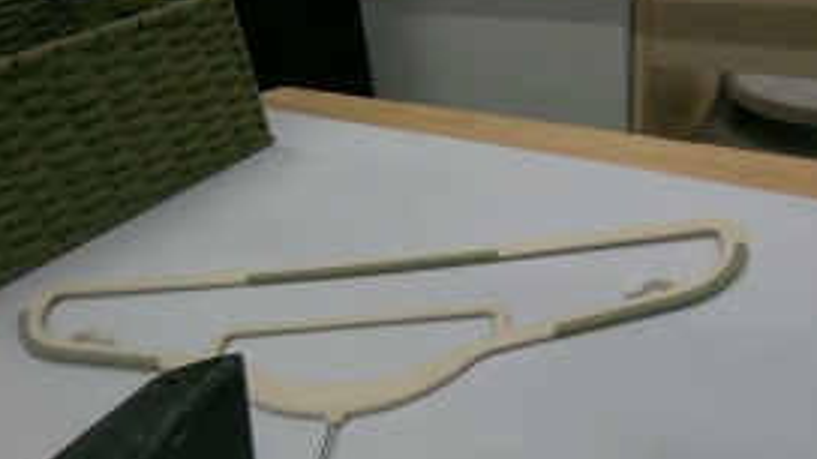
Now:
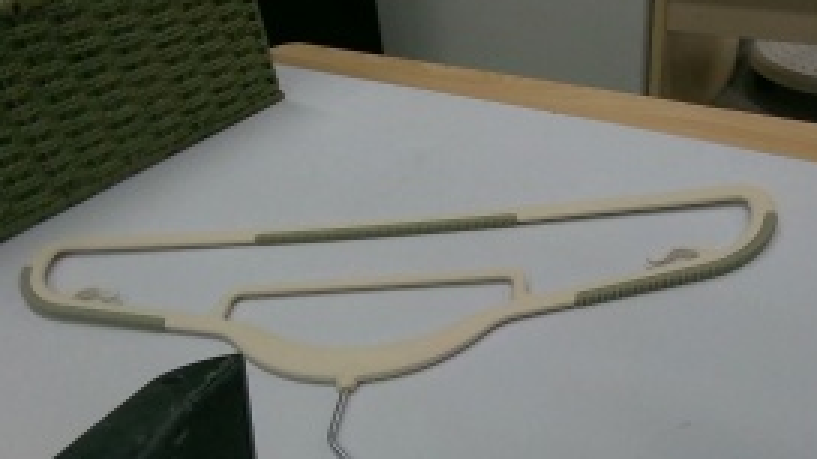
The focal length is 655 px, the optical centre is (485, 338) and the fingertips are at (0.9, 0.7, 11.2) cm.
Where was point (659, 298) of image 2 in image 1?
[635, 328]
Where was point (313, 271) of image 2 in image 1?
[303, 309]
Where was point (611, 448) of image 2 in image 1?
out of view
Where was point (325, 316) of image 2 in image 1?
[314, 353]
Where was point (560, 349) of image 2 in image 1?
[541, 380]
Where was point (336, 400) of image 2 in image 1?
[325, 434]
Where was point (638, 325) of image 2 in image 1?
[616, 355]
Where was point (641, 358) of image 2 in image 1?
[619, 386]
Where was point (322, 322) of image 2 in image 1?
[312, 359]
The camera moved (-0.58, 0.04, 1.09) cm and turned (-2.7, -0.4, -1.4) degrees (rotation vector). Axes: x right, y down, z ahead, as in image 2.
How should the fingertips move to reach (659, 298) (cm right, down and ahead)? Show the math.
Same point in image 1: (635, 328)
Lens distortion: small
With the camera's turn undone = (635, 328) rotated by (2.7, 0.4, 1.4) degrees = (641, 301)
Shift in x = 641 - 659 = -18 px
Pixels from centre = 641 - 485 = 156 px
Depth = (focal length * move right - pixels from centre * move ahead) / shift = (655 * (-0.58) - 156 * 1.09) / (-18) = (-379.9 - 170.04) / (-18) = -549.94 / (-18) = 30.6 cm
Right of the camera = (x - centre x) * depth / focal length = (659 - 485) * 30.6 / 655 = 8.1 cm
Down from the camera = (y - centre y) * depth / focal length = (298 - 338) * 30.6 / 655 = -1.9 cm
From the fingertips = (right, down, depth) - fingertips = (8.1, -1.9, 30.6) - (0.9, 0.7, 11.2) = (7.2, -2.6, 19.4) cm
Between the fingers? no
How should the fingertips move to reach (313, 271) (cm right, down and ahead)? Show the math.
Same point in image 1: (303, 309)
Lens distortion: small
With the camera's turn undone = (303, 309) rotated by (2.7, 0.4, 1.4) degrees = (308, 274)
Shift in x = 308 - 313 = -5 px, too small to triangulate
Depth ≈ 34.8 cm
Right of the camera = (x - centre x) * depth / focal length = (313 - 485) * 34.8 / 655 = -9.1 cm
Down from the camera = (y - centre y) * depth / focal length = (271 - 338) * 34.8 / 655 = -3.6 cm
From the fingertips = (right, down, depth) - fingertips = (-9.1, -3.6, 34.8) - (0.9, 0.7, 11.2) = (-10.0, -4.3, 23.6) cm
Between the fingers? no
